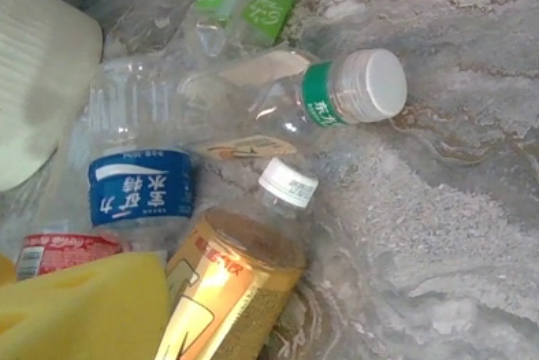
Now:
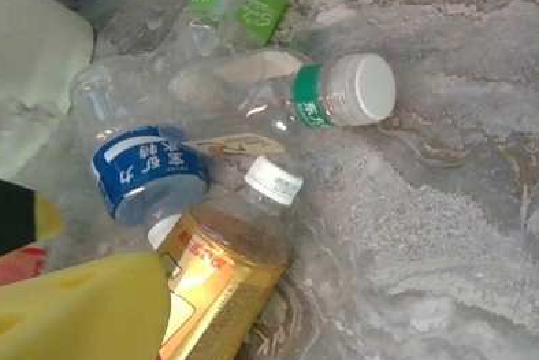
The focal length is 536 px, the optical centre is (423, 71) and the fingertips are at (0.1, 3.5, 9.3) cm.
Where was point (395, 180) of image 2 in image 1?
[412, 180]
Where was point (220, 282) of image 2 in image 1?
[239, 288]
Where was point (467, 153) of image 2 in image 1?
[485, 151]
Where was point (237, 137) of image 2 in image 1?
[247, 140]
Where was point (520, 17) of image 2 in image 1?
[535, 8]
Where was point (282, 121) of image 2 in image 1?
[292, 122]
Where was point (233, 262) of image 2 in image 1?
[250, 267]
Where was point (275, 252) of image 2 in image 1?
[292, 255]
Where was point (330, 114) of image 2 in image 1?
[341, 112]
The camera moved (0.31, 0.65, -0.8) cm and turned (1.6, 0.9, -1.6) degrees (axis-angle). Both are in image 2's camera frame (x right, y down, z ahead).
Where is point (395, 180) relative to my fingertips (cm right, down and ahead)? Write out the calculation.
Same point in image 1: (412, 180)
Lens distortion: small
Corrected for the turn = (412, 180) rotated by (-1.6, -0.9, 1.6) degrees = (400, 195)
Shift in y = 195 − 180 = 15 px
Pixels from centre = 195 − 71 = 124 px
Depth = (focal length × move down − pixels from centre × move ahead) / shift = (536 × 0.65 − 124 × (-0.8)) / 15 = (348.4 − (-99.2)) / 15 = 447.6 / 15 = 29.8 cm
Right of the camera = (x − centre x) × depth / focal length = (395 − 423) × 29.8 / 536 = -1.6 cm
Down from the camera = (y − centre y) × depth / focal length = (180 − 71) × 29.8 / 536 = 6.1 cm
From the fingertips = (right, down, depth) − fingertips = (-1.6, 6.1, 29.8) − (0.1, 3.5, 9.3) = (-1.7, 2.6, 20.5) cm
Would closing now pinch that exact spot? no
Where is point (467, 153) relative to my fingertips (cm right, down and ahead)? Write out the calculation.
Same point in image 1: (485, 151)
Lens distortion: small
Corrected for the turn = (485, 151) rotated by (-1.6, -0.9, 1.6) degrees = (474, 168)
Shift in y = 168 − 153 = 15 px
Pixels from centre = 168 − 71 = 97 px
Depth = (focal length × move down − pixels from centre × move ahead) / shift = (536 × 0.65 − 97 × (-0.8)) / 15 = (348.4 − (-77.6)) / 15 = 426 / 15 = 28.4 cm
Right of the camera = (x − centre x) × depth / focal length = (467 − 423) × 28.4 / 536 = 2.3 cm
Down from the camera = (y − centre y) × depth / focal length = (153 − 71) × 28.4 / 536 = 4.3 cm
From the fingertips = (right, down, depth) − fingertips = (2.3, 4.3, 28.4) − (0.1, 3.5, 9.3) = (2.2, 0.8, 19.1) cm
Would closing now pinch that exact spot? no
